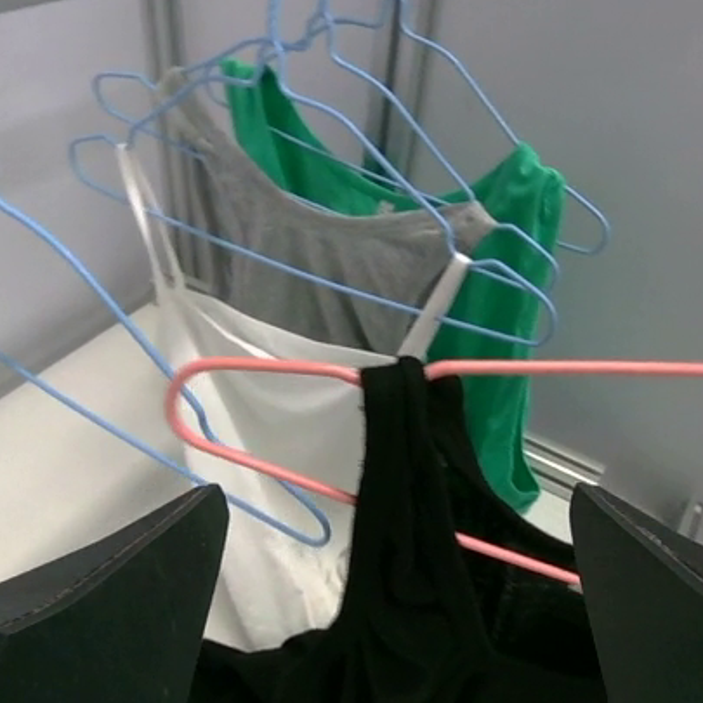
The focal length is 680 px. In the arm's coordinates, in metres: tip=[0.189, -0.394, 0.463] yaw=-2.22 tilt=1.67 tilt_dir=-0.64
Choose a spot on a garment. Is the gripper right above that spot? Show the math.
Garment: pixel (417, 603)
Where the gripper would land: below the picture
Offset right in the picture: about 0.021 m
Offset up in the picture: about 0.050 m
Picture right, in the arm's axes = (cos(yaw), sin(yaw)) = (cos(-2.22), sin(-2.22)) = (-0.605, -0.797)
Picture up, in the arm's axes = (-sin(yaw), cos(yaw)) = (0.797, -0.605)
Move = offset right * picture right + offset up * picture up = 0.021 * (-0.605, -0.797) + 0.050 * (0.797, -0.605) = (0.027, -0.047) m
New position = tip + move = (0.189, -0.394) + (0.027, -0.047) = (0.216, -0.441) m
Length of the move = sqrt(0.027^2 + (-0.047)^2) = 0.054 m
Lined up (within 0.02 m)? 0.054 >= 0.02, so no
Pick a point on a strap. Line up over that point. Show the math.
Strap: pixel (408, 386)
Where the gripper would land: below the picture
Offset right in the picture: about 0.006 m
Offset up in the picture: about 0.070 m
Picture right, in the arm's axes = (cos(yaw), sin(yaw)) = (cos(-2.22), sin(-2.22)) = (-0.605, -0.797)
Picture up, in the arm's axes = (-sin(yaw), cos(yaw)) = (0.797, -0.605)
Move = offset right * picture right + offset up * picture up = 0.006 * (-0.605, -0.797) + 0.070 * (0.797, -0.605) = (0.052, -0.047) m
New position = tip + move = (0.189, -0.394) + (0.052, -0.047) = (0.241, -0.441) m
Length of the move = sqrt(0.052^2 + (-0.047)^2) = 0.070 m
Lined up before the move (within 0.02 m)? 0.070 >= 0.02, so no
